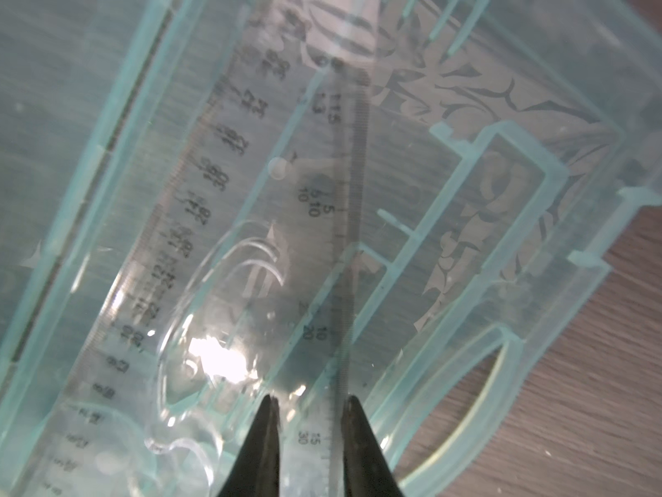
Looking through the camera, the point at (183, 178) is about 9.0 cm away.
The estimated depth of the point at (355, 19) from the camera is 8.2 cm.
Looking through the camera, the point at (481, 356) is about 10.7 cm away.
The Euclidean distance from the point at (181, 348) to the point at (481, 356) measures 11.3 cm.
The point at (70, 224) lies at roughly 8.9 cm from the camera.
